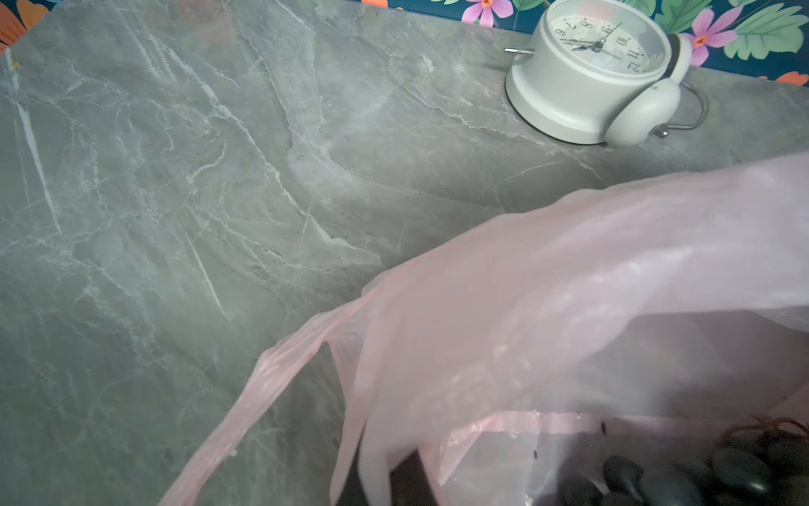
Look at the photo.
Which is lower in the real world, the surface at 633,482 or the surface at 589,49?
the surface at 633,482
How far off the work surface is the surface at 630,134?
2.8cm
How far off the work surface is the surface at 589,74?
5.0cm
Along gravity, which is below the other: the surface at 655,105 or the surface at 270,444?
the surface at 270,444
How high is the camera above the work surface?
17.6cm
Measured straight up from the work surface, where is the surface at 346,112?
0.0cm
